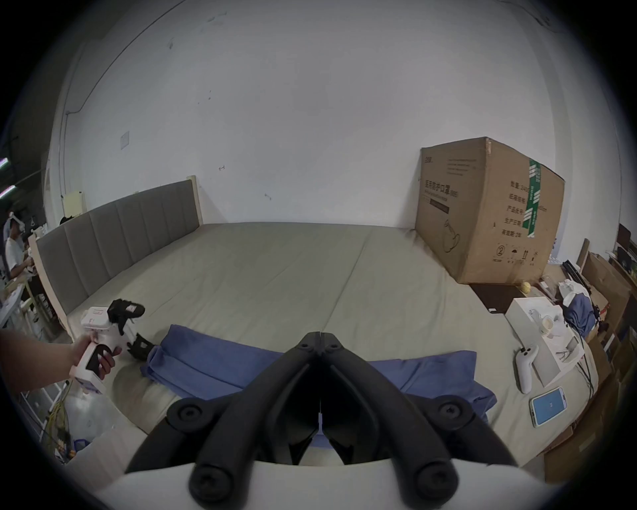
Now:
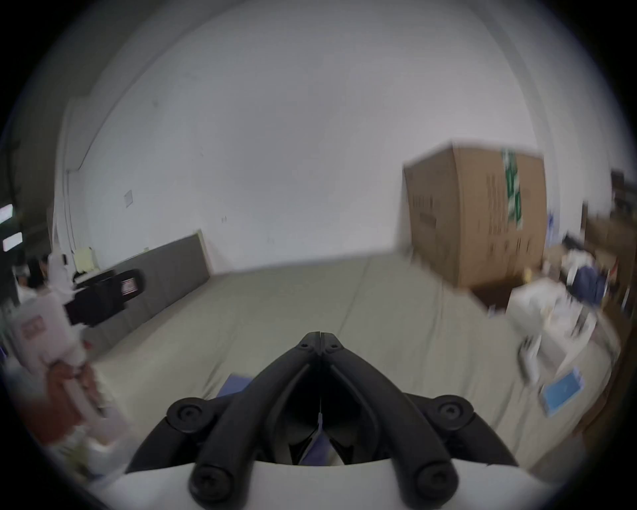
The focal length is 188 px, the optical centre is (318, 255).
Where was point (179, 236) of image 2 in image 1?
[173, 181]
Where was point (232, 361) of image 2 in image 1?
[213, 322]
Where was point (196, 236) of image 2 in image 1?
[189, 182]
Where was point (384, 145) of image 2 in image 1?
[408, 123]
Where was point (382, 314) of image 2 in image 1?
[382, 293]
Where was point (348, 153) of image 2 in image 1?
[369, 121]
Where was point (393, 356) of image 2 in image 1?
[393, 340]
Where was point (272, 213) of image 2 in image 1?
[276, 167]
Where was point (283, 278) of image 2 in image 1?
[277, 237]
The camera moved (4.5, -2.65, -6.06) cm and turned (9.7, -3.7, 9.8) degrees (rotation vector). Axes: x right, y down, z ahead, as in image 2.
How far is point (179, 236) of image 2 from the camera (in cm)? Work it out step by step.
Same point in image 1: (173, 181)
Lens distortion: too large to triangulate
Depth by eye ≈ 135.4 cm
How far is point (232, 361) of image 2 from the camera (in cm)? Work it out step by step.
Same point in image 1: (213, 322)
Lens distortion: too large to triangulate
Depth by eye ≈ 44.8 cm
